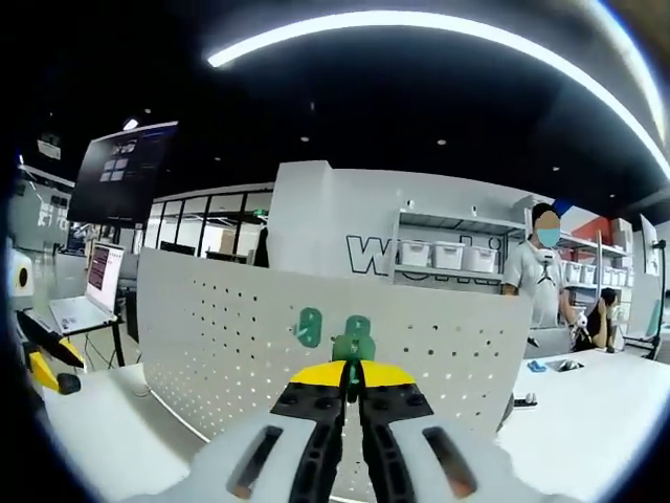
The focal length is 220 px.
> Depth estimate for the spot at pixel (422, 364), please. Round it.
~0.2 meters.
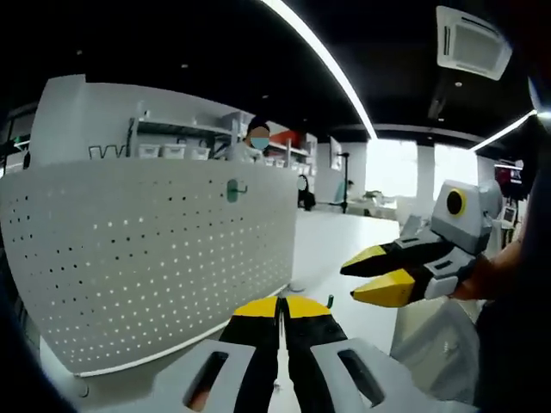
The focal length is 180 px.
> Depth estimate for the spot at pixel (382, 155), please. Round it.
~4.7 meters.
